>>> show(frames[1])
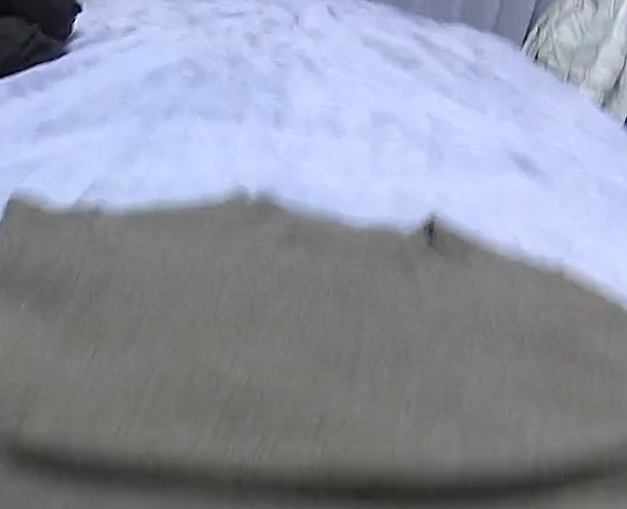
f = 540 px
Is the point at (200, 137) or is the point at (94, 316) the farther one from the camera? point at (200, 137)
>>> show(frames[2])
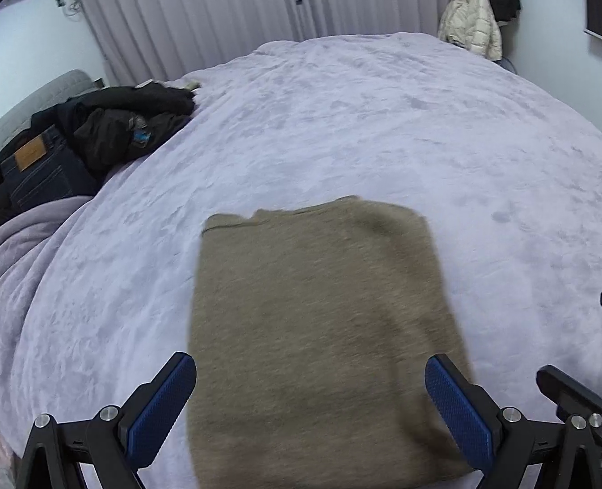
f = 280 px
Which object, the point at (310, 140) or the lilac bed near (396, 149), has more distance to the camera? point at (310, 140)
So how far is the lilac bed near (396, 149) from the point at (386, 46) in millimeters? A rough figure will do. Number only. 761
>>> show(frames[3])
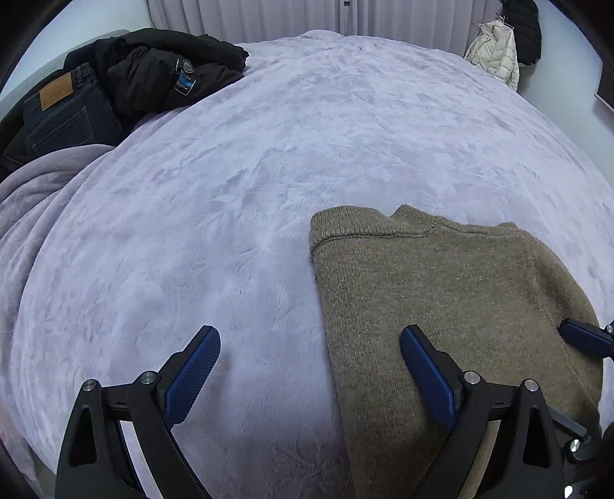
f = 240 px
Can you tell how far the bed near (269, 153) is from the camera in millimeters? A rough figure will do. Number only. 236
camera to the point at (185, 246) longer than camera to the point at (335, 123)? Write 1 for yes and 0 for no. 0
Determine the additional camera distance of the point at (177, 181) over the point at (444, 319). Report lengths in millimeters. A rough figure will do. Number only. 115
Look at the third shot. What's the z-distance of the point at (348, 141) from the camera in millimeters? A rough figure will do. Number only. 241
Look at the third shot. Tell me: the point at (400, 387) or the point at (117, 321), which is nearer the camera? point at (400, 387)
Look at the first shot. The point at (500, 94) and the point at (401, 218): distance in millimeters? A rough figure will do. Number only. 541
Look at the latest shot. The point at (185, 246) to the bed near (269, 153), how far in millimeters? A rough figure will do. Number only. 134
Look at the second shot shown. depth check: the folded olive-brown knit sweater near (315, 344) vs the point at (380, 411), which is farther folded olive-brown knit sweater near (315, 344)
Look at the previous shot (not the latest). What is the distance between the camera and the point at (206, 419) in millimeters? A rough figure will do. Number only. 157
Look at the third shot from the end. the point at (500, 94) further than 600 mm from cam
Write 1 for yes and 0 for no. 1
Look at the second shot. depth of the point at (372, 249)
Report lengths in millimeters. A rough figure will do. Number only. 231
